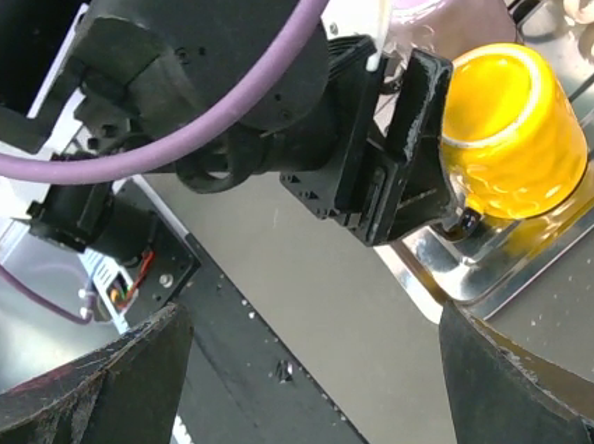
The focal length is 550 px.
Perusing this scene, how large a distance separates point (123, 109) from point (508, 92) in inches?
8.69

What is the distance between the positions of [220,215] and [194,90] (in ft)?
1.35

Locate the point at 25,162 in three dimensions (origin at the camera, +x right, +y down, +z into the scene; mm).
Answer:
(-82, -18, 170)

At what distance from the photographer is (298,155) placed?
261 millimetres

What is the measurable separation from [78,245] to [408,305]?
330 millimetres

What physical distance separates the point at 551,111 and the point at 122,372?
0.920 feet

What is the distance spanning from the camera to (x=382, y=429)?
36.9 cm

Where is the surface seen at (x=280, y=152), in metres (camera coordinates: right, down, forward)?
(-0.007, -0.031, 0.251)

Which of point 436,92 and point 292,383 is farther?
point 292,383

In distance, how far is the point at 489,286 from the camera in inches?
14.22

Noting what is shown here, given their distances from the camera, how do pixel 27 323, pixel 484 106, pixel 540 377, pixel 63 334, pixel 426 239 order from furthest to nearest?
pixel 27 323 > pixel 63 334 > pixel 426 239 > pixel 484 106 > pixel 540 377

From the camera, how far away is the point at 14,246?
2.679 ft

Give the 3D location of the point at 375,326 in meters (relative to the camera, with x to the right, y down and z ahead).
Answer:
(0.059, 0.078, 0.405)

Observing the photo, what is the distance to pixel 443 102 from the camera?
258 millimetres

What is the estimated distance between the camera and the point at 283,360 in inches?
17.37

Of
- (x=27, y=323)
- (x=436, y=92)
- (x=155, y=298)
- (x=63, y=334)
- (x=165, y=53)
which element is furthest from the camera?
(x=27, y=323)

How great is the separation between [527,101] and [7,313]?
711 millimetres

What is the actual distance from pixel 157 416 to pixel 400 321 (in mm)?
296

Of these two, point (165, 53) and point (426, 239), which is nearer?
point (165, 53)

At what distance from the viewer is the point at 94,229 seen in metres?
0.55

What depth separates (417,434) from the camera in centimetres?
35.3

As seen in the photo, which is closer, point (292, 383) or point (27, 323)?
point (292, 383)

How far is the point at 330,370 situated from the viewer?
413 millimetres
